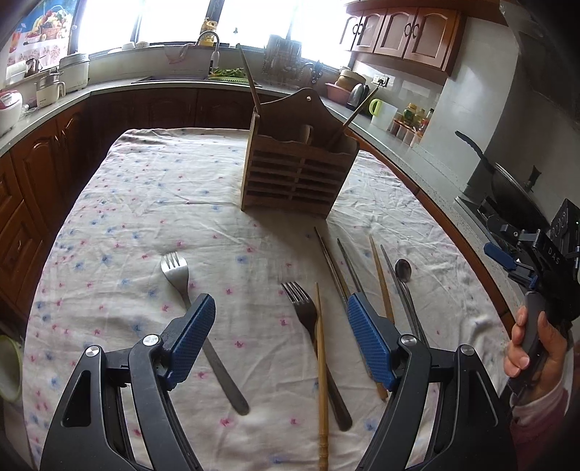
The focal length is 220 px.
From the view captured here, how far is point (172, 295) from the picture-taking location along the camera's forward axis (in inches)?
8.02

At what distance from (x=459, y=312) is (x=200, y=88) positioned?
1.41 m

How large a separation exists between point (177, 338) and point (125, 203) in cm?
29.2

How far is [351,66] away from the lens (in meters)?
1.58

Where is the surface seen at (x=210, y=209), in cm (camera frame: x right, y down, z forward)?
(-9.8, -4.1, 31.0)

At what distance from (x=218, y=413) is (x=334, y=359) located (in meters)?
0.12

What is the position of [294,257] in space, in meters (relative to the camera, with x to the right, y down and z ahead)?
(0.020, 0.025, 0.285)

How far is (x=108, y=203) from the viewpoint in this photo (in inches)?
10.44

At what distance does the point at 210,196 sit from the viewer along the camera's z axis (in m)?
0.33

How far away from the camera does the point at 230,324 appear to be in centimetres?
20.0

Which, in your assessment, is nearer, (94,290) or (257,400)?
(257,400)

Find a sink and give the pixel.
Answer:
[196, 78]

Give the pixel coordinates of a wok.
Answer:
[508,181]

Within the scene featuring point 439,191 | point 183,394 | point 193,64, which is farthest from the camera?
point 193,64

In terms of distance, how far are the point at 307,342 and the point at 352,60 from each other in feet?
7.62

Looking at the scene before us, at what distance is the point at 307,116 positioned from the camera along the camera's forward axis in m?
0.29

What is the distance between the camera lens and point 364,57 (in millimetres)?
1421

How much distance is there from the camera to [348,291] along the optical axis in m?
0.27

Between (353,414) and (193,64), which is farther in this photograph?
(193,64)

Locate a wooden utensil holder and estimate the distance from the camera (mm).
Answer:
[295, 174], 299 mm

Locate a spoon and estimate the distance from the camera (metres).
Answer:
[403,271], 0.307 metres
